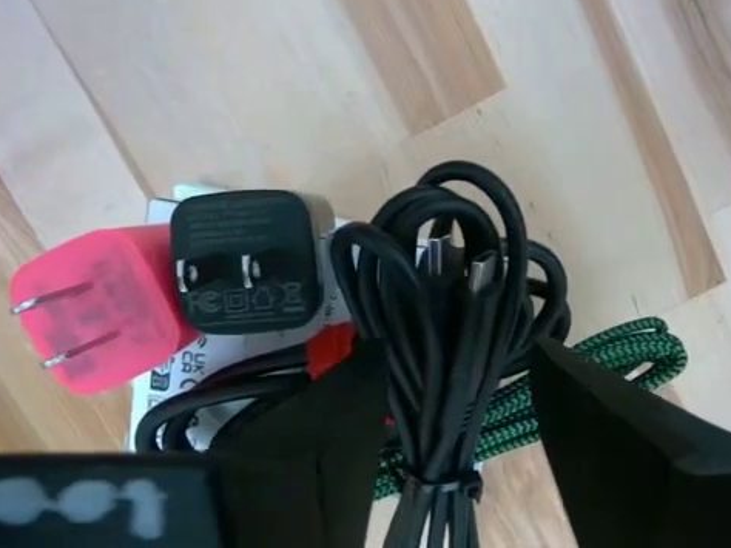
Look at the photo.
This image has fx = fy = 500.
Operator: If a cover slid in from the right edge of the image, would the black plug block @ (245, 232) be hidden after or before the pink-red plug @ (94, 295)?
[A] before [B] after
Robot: [A]
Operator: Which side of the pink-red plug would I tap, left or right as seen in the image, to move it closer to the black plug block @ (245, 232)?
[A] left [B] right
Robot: [A]
